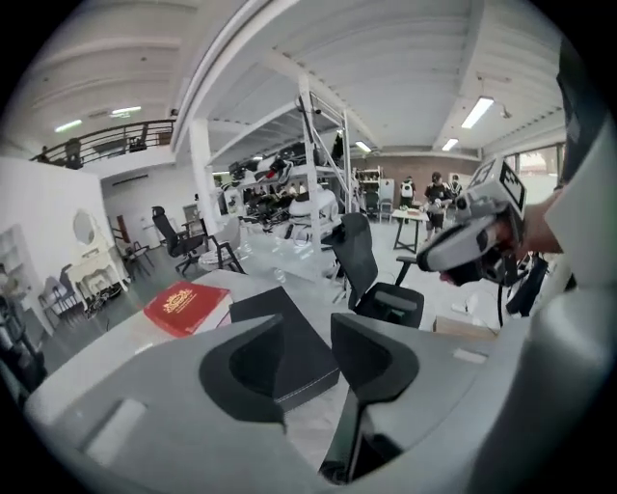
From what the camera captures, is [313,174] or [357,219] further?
[357,219]

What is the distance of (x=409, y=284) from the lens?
1.857 meters

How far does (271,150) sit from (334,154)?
3.251 feet

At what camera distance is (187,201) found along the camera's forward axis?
4423mm

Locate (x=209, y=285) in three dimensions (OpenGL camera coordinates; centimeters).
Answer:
(-38.3, -16.3, -50.0)

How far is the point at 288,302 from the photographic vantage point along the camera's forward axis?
0.287m

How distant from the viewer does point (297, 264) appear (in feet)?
4.543

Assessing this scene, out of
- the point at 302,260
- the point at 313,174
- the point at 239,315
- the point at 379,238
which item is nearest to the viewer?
the point at 239,315

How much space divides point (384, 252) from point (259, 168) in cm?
272.9

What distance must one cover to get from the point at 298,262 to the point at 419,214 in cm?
269.3

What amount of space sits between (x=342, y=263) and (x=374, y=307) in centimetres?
44.1

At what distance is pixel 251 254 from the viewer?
1.778m

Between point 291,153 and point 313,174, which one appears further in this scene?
point 291,153

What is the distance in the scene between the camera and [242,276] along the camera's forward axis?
0.554m

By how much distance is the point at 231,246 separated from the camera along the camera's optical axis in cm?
135.9

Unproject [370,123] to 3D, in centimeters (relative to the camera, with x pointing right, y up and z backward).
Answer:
(157.8, 300.2, -283.3)

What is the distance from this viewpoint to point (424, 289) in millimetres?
1684
